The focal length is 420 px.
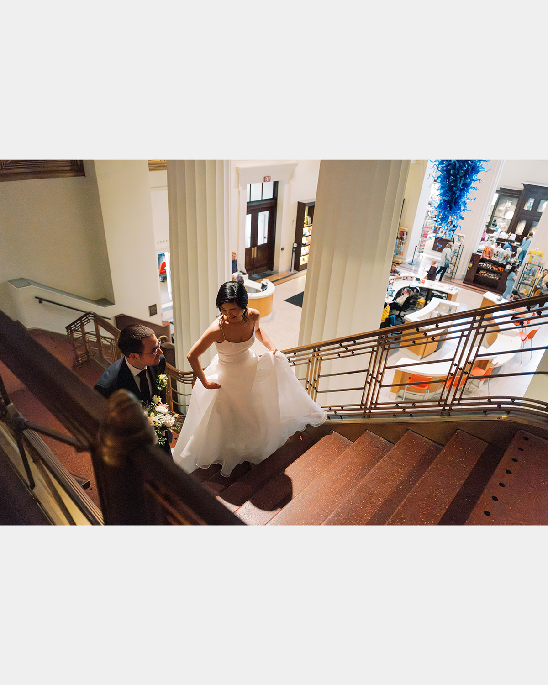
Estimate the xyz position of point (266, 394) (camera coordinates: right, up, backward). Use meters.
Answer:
(-0.06, -0.44, -3.52)

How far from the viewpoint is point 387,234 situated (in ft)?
13.2

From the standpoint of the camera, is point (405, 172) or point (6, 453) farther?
point (405, 172)

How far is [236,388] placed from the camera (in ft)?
11.2

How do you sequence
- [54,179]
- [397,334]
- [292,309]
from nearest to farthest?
1. [397,334]
2. [54,179]
3. [292,309]

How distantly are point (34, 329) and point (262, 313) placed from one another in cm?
593

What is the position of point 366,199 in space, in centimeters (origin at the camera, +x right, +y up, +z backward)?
(86, 133, -388)

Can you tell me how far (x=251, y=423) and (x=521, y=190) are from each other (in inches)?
677

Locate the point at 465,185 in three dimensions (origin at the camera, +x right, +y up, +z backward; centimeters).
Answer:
(207, 170, -451)

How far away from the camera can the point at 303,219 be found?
1584 cm

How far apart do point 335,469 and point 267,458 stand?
74cm

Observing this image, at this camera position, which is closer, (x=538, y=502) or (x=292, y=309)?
(x=538, y=502)

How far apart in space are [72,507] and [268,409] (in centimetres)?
194

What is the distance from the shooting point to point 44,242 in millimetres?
8344

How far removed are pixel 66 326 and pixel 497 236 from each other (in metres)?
15.6

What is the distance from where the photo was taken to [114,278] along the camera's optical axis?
9172mm

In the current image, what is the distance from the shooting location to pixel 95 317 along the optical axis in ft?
29.5

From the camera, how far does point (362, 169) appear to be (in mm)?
3793

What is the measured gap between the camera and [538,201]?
15.5 meters

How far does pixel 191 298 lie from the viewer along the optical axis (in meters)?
5.99

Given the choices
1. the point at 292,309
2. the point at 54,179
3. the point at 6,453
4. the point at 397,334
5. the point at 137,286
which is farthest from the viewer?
the point at 292,309

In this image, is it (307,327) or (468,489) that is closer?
(468,489)

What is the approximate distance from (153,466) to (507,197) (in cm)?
1940
